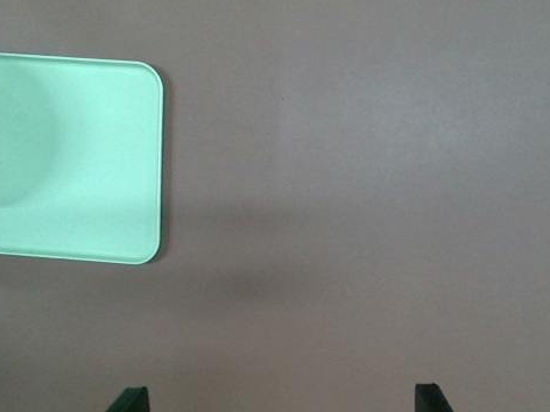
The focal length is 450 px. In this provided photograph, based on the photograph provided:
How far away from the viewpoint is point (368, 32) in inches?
22.33

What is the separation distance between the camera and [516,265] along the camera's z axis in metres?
0.572

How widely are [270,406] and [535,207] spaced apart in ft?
1.494

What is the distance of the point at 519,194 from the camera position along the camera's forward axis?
562mm

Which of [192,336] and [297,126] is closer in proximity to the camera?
[297,126]

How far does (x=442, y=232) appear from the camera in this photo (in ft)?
1.903

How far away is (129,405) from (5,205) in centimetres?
60.7

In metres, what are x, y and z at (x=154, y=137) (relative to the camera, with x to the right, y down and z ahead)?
(-0.157, -0.089, 0.611)

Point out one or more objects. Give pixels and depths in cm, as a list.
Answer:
- tray (55, 156): 63.0 cm

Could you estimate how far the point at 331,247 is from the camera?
23.65 inches

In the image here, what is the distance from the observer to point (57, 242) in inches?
25.32

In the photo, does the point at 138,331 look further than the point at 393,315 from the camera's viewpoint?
Yes

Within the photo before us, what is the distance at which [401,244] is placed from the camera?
58.8cm

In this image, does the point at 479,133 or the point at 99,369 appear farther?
the point at 99,369

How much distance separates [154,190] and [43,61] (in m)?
0.219

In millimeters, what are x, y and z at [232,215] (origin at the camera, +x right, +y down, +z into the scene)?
(-56, 14, 614)

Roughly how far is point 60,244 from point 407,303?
1.586 ft

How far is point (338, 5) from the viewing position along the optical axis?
0.569 meters
